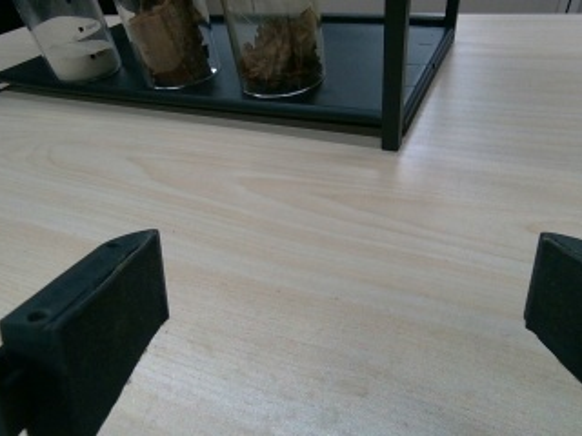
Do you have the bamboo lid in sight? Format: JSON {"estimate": false}
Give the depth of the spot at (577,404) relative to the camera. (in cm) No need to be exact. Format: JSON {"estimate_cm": 11}
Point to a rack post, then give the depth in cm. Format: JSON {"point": [391, 73], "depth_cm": 20}
